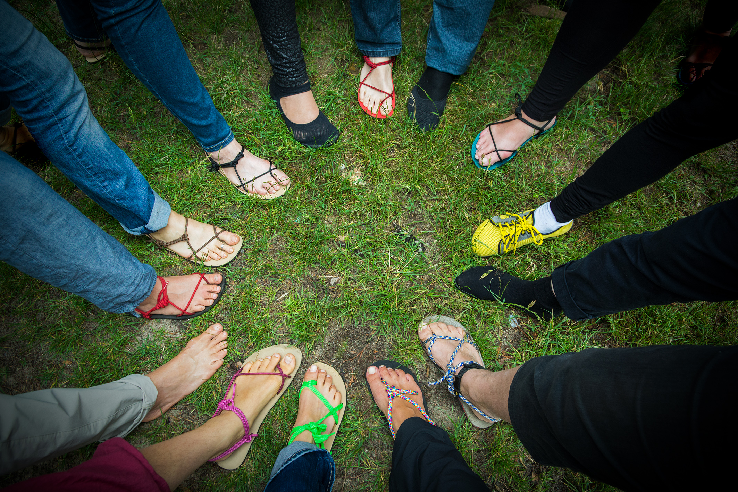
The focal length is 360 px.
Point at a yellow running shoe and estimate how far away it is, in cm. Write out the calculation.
Position in the image: (510, 233)
Endpoints: (471, 240), (572, 223)
Apparent span = √((572 - 471)² + (240 - 223)²) = 102 px
Actual span ≈ 22.9 cm
Depth = focal length · actual span / apparent span = 360 · 22.9 / 102 = 80.8 cm
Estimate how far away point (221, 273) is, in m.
0.81
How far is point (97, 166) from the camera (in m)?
0.59
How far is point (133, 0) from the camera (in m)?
0.55
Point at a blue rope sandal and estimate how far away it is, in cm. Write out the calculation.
Position in the image: (453, 369)
Endpoints: (434, 316), (481, 427)
Apparent span = √((481 - 434)² + (427 - 316)²) = 121 px
Actual span ≈ 24.5 cm
Depth = focal length · actual span / apparent span = 360 · 24.5 / 121 = 72.9 cm
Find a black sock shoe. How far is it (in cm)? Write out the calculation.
Position in the image: (510, 291)
Endpoints: (457, 276), (560, 306)
Apparent span = √((560 - 457)² + (306 - 276)²) = 107 px
Actual span ≈ 23.0 cm
Depth = focal length · actual span / apparent span = 360 · 23.0 / 107 = 77.4 cm
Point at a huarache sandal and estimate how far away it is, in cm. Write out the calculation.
Position in the image: (260, 418)
Endpoints: (221, 467), (285, 344)
Apparent span = √((285 - 221)² + (467 - 344)²) = 139 px
Actual span ≈ 27.2 cm
Depth = focal length · actual span / apparent span = 360 · 27.2 / 139 = 70.4 cm
